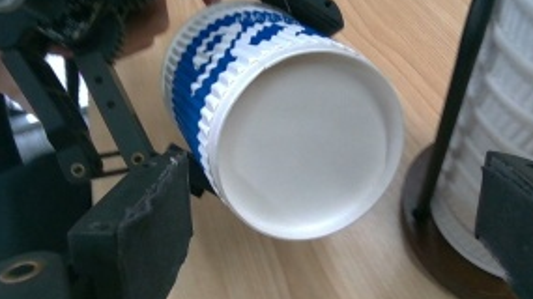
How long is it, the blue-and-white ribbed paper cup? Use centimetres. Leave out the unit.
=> 10
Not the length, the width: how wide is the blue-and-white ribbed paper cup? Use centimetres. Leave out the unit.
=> 6
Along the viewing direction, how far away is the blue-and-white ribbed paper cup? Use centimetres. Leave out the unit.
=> 13
